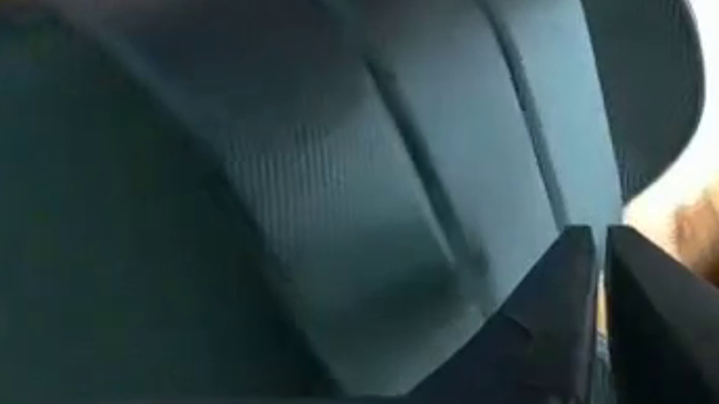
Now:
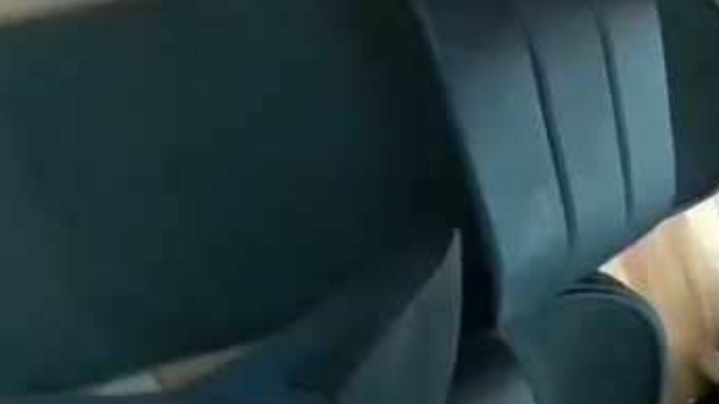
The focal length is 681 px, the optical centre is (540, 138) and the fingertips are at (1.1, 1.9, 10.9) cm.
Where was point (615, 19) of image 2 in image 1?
[514, 5]
